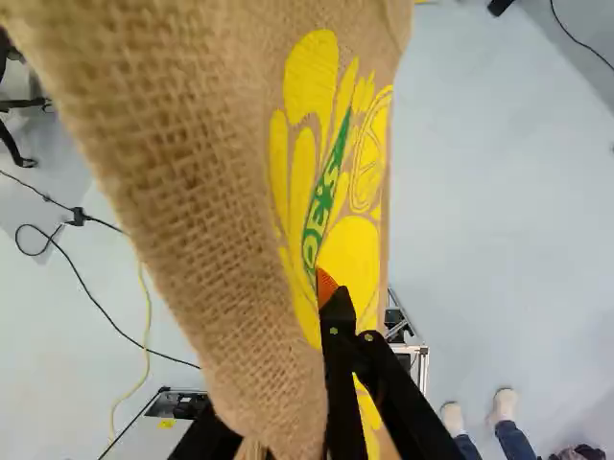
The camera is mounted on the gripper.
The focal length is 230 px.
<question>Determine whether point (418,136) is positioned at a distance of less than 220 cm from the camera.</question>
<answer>Yes</answer>
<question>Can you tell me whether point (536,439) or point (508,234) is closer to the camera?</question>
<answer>Point (508,234)</answer>
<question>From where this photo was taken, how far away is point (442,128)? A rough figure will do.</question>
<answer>About 99 cm</answer>
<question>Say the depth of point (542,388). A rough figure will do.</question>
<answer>About 118 cm</answer>
